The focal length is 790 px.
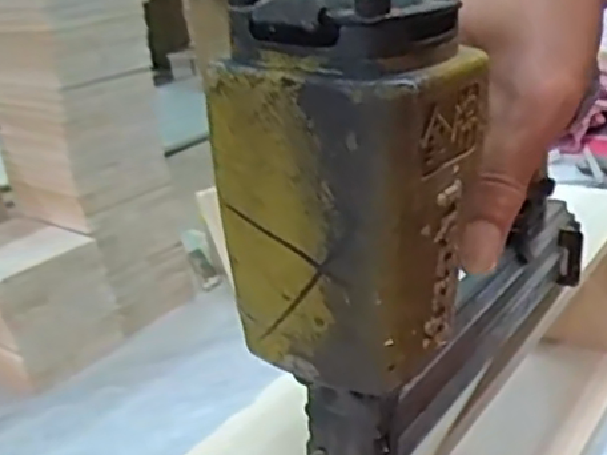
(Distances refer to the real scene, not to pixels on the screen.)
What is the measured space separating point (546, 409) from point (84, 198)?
0.38 meters

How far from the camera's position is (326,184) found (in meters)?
0.19

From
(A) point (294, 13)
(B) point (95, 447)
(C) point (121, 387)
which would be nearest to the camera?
(A) point (294, 13)

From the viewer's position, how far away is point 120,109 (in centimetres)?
65.0

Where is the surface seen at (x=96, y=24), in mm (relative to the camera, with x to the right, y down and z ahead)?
(-159, -156, 620)

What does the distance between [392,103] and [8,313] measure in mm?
489

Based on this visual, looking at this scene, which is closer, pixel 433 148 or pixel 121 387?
pixel 433 148

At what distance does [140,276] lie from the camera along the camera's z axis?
0.68 m

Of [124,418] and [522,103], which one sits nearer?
[522,103]

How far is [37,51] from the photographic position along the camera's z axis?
0.60 meters

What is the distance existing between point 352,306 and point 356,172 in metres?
0.04

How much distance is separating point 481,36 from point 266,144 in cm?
8.6

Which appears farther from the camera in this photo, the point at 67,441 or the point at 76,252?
the point at 76,252

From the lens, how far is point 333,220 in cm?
18.9

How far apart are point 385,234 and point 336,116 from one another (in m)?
0.03

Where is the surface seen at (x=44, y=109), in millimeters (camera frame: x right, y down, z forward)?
(-200, -91, 628)

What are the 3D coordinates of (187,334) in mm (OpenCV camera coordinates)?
(-98, 90, 676)

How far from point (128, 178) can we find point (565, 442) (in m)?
0.40

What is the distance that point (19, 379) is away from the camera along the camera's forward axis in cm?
61.1

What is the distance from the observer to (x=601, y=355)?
0.54m

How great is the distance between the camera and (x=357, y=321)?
200 mm

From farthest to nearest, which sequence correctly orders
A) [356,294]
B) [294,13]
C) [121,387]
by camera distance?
[121,387], [356,294], [294,13]

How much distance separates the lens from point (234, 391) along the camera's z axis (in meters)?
0.59
